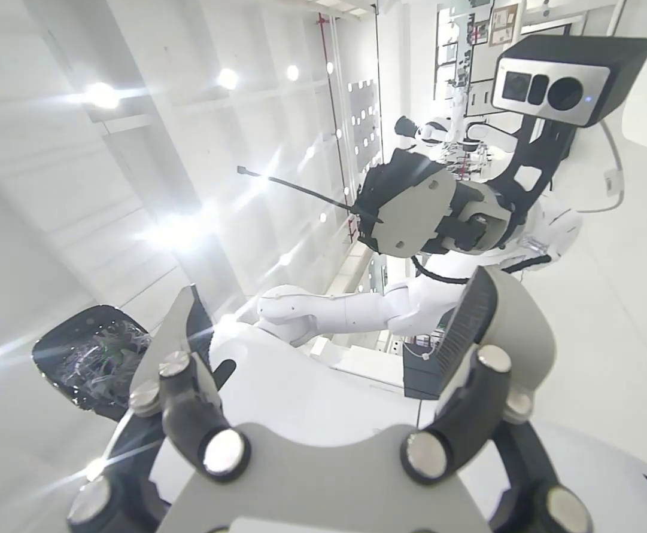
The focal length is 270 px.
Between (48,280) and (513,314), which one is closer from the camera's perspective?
(513,314)

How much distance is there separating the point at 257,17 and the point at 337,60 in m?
2.183

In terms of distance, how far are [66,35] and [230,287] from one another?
4.517 m

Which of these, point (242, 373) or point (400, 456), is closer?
point (400, 456)

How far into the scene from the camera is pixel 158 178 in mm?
4661

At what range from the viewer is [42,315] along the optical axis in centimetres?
399.9

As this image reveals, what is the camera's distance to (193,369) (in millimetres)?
82

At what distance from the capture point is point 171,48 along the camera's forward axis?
4.331 meters

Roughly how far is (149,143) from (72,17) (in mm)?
1715

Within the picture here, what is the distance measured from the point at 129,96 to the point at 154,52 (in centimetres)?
78.4

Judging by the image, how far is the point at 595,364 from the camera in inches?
62.69

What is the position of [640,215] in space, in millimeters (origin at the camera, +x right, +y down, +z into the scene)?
(1668, -270, 1360)

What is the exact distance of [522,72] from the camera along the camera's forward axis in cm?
16.0

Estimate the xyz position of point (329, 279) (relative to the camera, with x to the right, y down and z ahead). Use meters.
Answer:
(0.190, 0.376, 7.915)

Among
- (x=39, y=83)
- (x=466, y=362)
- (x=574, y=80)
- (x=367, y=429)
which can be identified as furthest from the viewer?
(x=39, y=83)

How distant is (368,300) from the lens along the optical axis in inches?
21.29

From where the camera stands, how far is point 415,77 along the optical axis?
19.719ft

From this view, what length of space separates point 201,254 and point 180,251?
1.290ft

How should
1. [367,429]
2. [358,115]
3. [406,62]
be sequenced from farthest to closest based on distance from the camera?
[358,115] → [406,62] → [367,429]

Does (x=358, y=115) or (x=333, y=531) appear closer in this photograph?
(x=333, y=531)

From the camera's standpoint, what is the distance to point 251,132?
5626 mm

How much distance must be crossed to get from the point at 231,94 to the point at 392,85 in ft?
12.537

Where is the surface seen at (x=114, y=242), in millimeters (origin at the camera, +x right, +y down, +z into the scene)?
(-3420, -389, 4449)
